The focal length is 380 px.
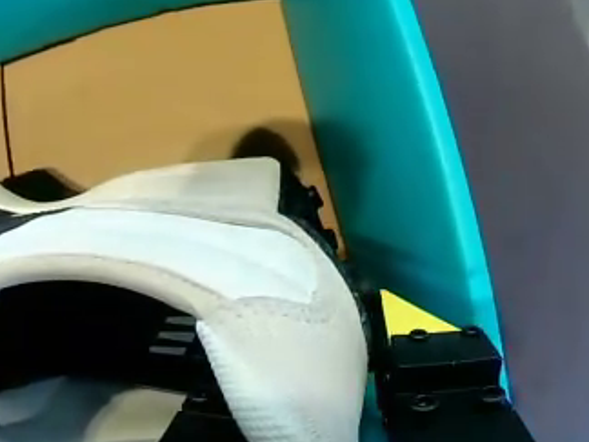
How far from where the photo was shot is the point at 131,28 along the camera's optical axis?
0.212 meters

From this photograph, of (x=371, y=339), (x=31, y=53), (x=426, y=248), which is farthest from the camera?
(x=31, y=53)

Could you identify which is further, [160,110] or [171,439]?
[160,110]

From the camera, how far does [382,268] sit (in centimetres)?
19.0

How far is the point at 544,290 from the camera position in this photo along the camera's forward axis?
0.934 ft

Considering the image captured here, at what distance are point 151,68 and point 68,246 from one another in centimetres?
17.2

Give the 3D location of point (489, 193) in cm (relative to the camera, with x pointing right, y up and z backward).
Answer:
(15.1, 1.7, -26.9)

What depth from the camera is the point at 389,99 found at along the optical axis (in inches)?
5.02

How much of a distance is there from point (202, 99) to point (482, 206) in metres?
0.217

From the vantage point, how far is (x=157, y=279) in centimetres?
8.0

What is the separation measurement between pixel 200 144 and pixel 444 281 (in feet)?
0.533

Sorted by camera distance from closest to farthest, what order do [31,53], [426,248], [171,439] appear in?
[171,439], [426,248], [31,53]

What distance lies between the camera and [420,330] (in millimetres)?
95

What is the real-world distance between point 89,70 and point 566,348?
46.4cm

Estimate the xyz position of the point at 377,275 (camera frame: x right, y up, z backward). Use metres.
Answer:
(0.044, -0.030, -0.203)

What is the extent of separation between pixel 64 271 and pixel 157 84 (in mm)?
172

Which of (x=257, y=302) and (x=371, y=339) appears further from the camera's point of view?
(x=371, y=339)

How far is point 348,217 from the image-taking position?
0.222m

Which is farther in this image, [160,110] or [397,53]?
[160,110]

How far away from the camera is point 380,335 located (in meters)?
0.099

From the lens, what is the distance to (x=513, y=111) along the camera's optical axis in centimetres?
26.9

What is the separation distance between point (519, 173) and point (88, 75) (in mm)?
331

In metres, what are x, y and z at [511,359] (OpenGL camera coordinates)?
(0.181, -0.130, -0.281)
